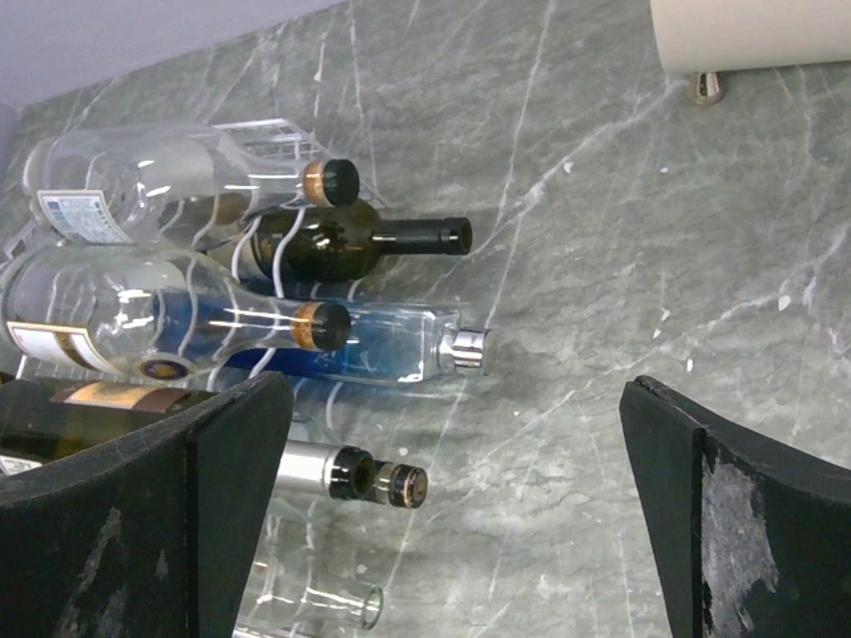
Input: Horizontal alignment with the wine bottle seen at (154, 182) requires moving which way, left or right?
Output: Left.
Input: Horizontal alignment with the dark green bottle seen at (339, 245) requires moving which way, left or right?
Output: Left.
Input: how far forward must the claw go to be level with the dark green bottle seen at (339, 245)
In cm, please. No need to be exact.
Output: 26 centimeters.
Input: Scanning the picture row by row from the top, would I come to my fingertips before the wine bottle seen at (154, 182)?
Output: No.
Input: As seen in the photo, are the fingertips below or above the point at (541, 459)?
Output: Above.
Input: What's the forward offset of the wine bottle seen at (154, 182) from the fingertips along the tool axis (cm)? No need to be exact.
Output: 23 centimeters.
